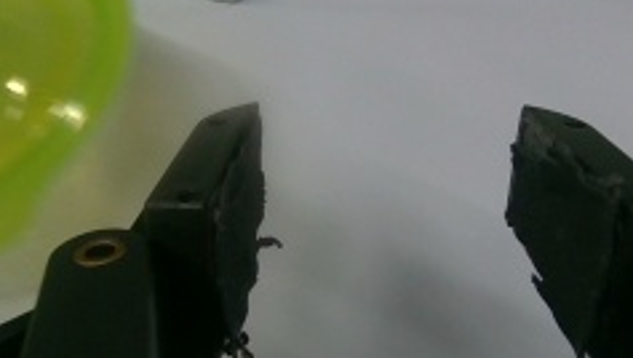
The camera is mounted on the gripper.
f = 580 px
Could you check if pixel (361, 145) is closer to the camera than 400 millimetres? (yes/no) Answer: Yes.
Where along the depth axis is pixel (142, 177), counting from the camera? Answer: ~180 millimetres.
What's the distance from my viewpoint to pixel (116, 263)? Answer: ~69 millimetres.
distance camera pixel (570, 201) Answer: ~83 millimetres.
please estimate depth for pixel (241, 41) Answer: ~211 millimetres.
Please tell me the depth of pixel (420, 343) as seen from the camera. Answer: ~159 millimetres.
Measure pixel (361, 145) to pixel (420, 343), straight line. Answer: ~64 millimetres.
